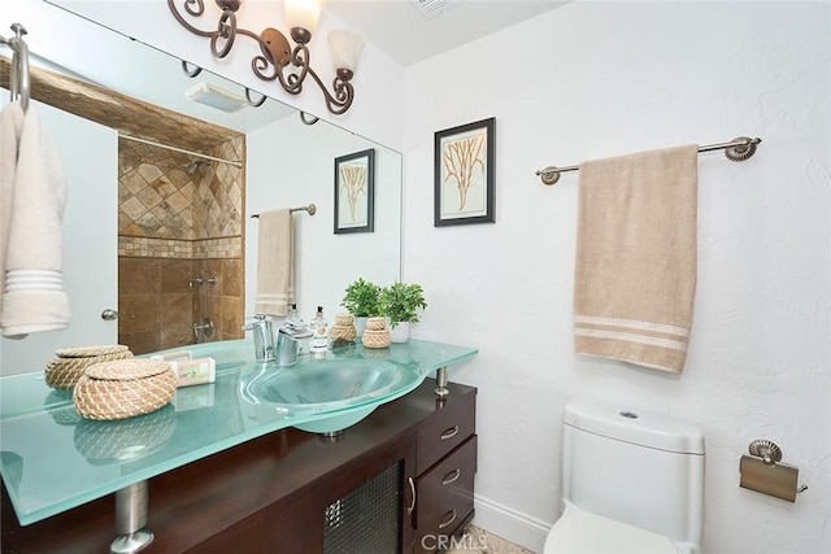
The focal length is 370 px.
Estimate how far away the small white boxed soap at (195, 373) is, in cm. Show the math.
Opposite edges: (170, 366), (215, 361)
Physical size ≈ 12.7 cm
Size in pixels = √((215 - 170)² + (366 - 361)²) = 45 px
Depth = focal length × physical size / size in pixels = 370 × 12.7 / 45 = 104.4 cm
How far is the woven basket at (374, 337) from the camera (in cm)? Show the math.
Opposite edges: (361, 339), (390, 339)
Physical size ≈ 12.8 cm
Size in pixels = 390 - 361 = 29 px
Depth = focal length × physical size / size in pixels = 370 × 12.8 / 29 = 163.3 cm
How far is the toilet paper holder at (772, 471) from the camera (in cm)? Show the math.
Opposite edges: (738, 465), (807, 486)
Physical size ≈ 21.8 cm
Size in pixels = √((807 - 738)² + (486 - 465)²) = 72 px
Depth = focal length × physical size / size in pixels = 370 × 21.8 / 72 = 112.0 cm
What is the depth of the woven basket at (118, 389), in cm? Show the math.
Opposite edges: (72, 397), (177, 382)
Physical size ≈ 22.4 cm
Size in pixels = √((177 - 72)² + (397 - 382)²) = 106 px
Depth = focal length × physical size / size in pixels = 370 × 22.4 / 106 = 78.2 cm
